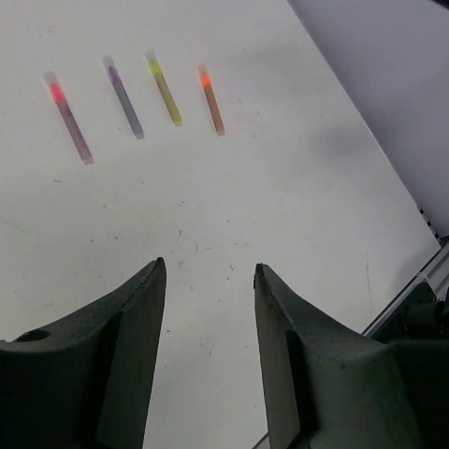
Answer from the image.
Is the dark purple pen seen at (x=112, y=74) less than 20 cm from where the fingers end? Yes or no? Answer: no
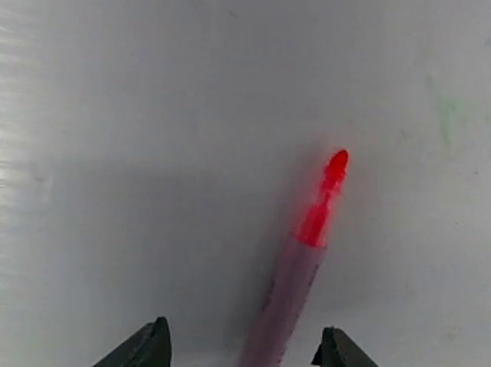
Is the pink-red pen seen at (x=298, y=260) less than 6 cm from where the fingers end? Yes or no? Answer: yes
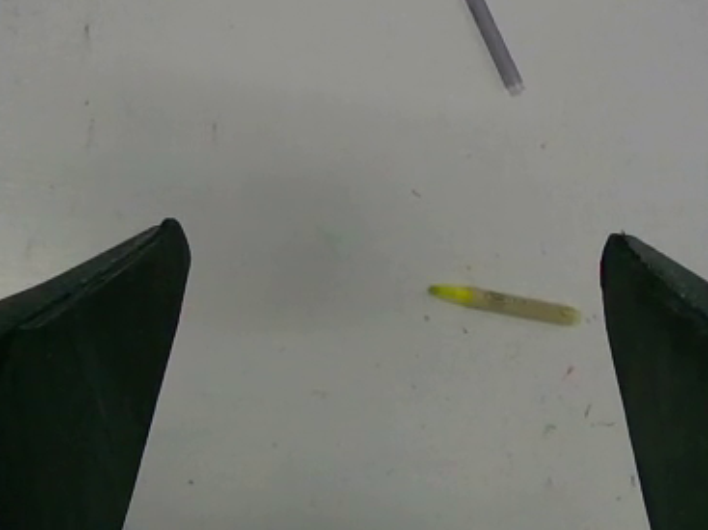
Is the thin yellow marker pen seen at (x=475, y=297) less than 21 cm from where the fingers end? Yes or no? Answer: no
